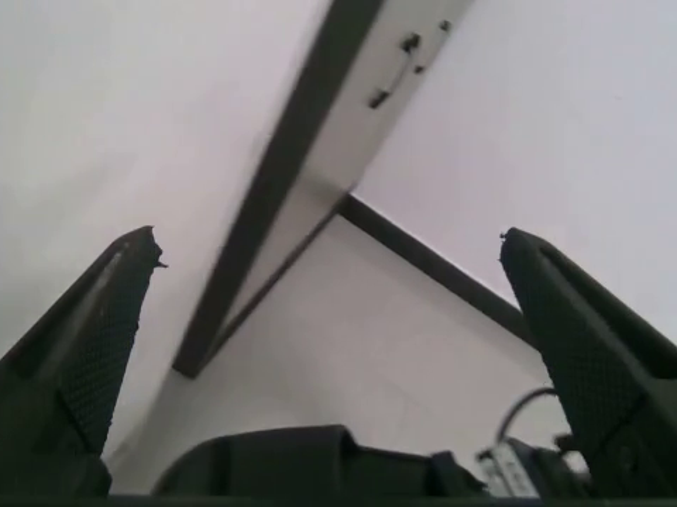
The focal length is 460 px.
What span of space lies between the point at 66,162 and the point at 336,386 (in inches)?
35.59

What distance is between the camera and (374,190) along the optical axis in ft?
4.223

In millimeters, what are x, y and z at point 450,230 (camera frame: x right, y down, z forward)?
(294, -61, 1269)

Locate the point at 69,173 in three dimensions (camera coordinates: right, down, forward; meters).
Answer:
(-0.120, -0.036, 0.195)

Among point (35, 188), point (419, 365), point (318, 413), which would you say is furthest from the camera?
point (419, 365)

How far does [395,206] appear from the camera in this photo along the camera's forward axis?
4.227 ft

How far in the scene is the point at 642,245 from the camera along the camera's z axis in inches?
45.34

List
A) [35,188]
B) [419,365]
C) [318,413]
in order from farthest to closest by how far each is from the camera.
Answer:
[419,365]
[318,413]
[35,188]

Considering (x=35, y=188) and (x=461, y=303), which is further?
(x=461, y=303)

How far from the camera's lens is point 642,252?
45.30 inches

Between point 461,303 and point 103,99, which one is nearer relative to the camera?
point 103,99

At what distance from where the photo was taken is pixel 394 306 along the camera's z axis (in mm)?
1266

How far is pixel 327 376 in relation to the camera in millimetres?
1029

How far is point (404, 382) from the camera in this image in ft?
3.667

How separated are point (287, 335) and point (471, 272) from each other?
1.861 ft

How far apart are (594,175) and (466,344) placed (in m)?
0.518

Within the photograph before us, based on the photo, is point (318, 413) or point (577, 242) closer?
point (318, 413)

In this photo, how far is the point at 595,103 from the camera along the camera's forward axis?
3.373ft

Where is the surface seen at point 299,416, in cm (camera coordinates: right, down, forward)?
(-8.2, 33.3, 93.5)

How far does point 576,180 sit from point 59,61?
3.770 ft

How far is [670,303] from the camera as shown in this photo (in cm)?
117.5

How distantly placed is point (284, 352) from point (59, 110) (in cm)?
88.9

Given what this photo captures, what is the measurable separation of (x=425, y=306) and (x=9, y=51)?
1.255 meters
